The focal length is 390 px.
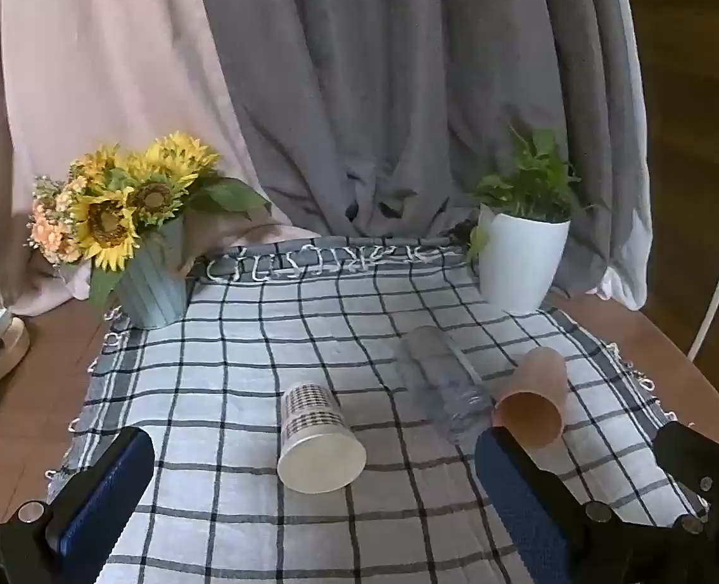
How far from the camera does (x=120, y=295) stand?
0.487 metres

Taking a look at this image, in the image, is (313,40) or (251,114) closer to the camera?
(313,40)

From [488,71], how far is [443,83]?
3.42 inches

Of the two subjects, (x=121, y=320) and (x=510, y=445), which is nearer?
(x=510, y=445)

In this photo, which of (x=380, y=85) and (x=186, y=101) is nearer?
(x=186, y=101)

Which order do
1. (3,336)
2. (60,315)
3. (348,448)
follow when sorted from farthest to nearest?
(60,315)
(3,336)
(348,448)

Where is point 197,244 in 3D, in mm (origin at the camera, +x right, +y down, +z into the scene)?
(-273, -85, 618)

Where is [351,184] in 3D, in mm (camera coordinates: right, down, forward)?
(-11, -178, 629)

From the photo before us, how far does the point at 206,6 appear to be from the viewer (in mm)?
470

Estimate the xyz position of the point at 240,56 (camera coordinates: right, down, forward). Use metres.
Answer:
(-0.170, -0.367, 0.501)

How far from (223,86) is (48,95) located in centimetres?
29.5

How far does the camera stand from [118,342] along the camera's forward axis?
49.1 cm

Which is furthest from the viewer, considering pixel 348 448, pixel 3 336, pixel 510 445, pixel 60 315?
pixel 60 315

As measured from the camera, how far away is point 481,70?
0.532 meters

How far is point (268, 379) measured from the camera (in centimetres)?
44.1

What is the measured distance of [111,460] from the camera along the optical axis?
0.076 metres

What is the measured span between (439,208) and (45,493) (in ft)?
2.359

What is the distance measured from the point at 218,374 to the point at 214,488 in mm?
163

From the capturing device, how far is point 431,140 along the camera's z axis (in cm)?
56.1

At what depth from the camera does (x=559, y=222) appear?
0.512 m

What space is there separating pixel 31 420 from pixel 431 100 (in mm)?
714

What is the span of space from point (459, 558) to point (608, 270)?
573 millimetres

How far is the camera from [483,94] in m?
0.553
